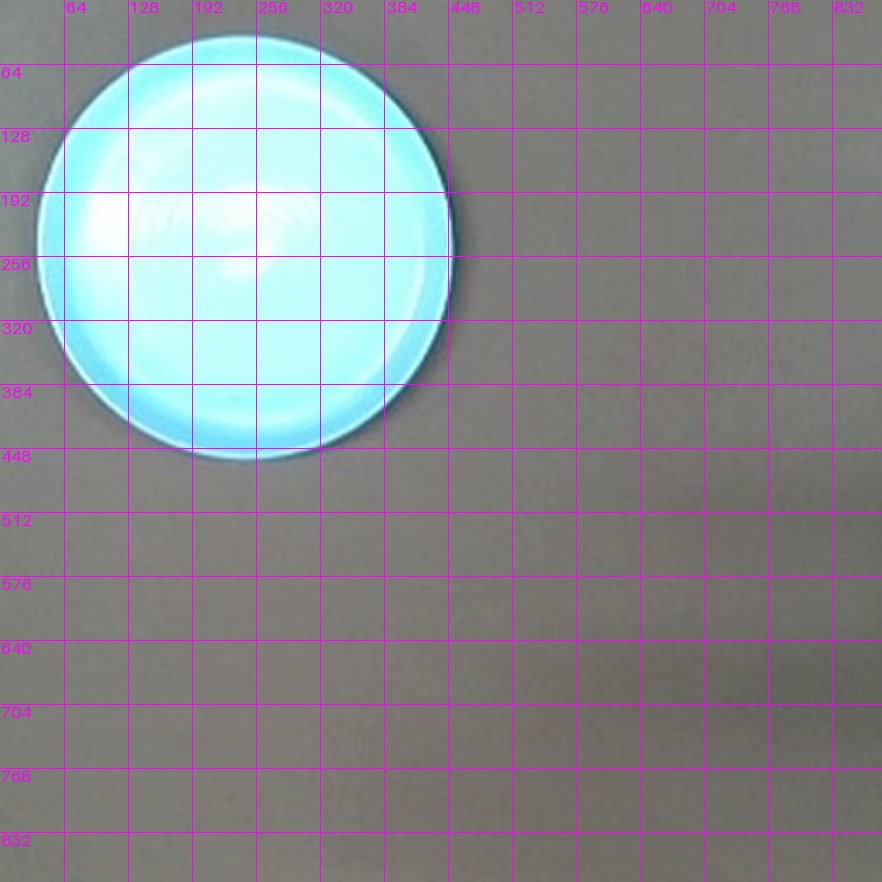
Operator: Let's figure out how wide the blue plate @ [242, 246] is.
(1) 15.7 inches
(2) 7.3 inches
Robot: 2
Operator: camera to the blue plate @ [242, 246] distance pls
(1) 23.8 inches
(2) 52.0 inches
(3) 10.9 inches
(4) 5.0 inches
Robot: 1
